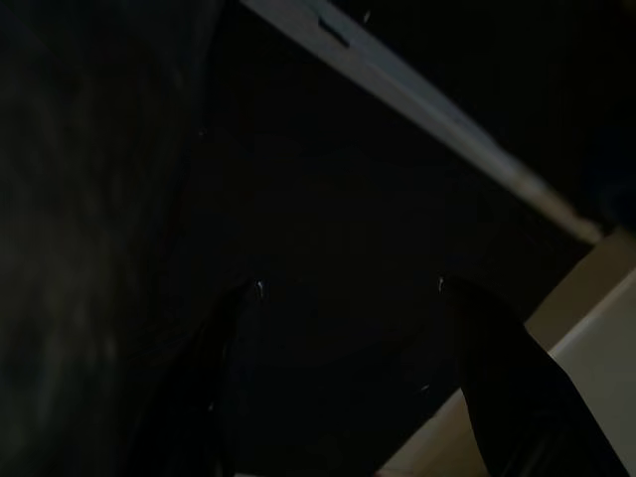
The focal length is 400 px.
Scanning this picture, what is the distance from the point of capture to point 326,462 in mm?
826

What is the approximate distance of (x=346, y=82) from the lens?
48.6 cm

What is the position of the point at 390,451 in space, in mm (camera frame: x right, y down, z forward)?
(151, 461, 845)

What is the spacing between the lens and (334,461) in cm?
82.9

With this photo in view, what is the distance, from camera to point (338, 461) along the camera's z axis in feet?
2.729

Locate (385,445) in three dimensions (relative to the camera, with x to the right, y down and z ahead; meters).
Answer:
(0.139, 0.445, 0.839)

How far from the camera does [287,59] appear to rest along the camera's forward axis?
1.509ft

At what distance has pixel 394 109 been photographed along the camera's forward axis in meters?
0.512

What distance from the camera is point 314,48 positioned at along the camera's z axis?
463mm

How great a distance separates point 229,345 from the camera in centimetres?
7.8

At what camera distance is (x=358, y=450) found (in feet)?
2.728
